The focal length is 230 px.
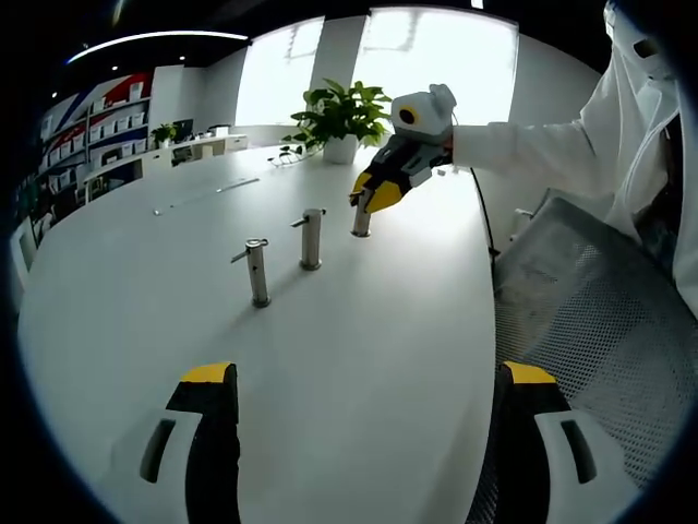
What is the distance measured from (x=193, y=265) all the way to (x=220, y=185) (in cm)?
37.0

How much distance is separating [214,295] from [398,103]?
12.24 inches

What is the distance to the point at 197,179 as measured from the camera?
1.692 feet

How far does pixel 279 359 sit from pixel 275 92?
12.774 ft

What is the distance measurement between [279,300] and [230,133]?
181.82 inches

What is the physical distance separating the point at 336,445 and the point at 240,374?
0.276 ft

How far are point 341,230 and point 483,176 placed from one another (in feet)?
7.429

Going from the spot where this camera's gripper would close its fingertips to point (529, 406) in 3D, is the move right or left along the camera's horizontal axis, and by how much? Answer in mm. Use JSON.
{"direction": "right", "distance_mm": 59}

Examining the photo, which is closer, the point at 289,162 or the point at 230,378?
the point at 230,378

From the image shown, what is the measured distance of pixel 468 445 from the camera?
0.115 meters

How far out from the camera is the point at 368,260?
29.2 cm

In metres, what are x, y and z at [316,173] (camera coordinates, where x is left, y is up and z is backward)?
(0.145, 0.287, -0.662)

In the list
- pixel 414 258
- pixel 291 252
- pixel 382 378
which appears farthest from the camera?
pixel 414 258

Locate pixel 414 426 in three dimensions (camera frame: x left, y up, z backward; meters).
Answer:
(-0.035, -0.111, -0.129)

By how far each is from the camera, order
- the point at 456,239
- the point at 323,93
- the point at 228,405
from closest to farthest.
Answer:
the point at 228,405, the point at 456,239, the point at 323,93

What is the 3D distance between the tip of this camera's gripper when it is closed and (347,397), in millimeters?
45

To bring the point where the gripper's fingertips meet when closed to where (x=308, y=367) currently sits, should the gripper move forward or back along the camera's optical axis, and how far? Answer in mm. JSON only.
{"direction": "forward", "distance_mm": 41}

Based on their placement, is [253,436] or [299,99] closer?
[253,436]

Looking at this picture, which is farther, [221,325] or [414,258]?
[414,258]

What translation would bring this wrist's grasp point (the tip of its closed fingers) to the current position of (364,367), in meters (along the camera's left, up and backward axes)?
(0.003, -0.020, -0.051)

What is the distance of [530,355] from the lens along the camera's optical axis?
206 mm

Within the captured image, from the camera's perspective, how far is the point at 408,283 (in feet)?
0.874

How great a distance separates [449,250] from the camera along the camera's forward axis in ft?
1.173

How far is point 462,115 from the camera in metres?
1.848

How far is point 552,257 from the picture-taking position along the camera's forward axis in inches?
9.43

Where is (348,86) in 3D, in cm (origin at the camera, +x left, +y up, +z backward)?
(18.4, 213.0, -213.1)

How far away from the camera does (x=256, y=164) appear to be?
28.07 inches
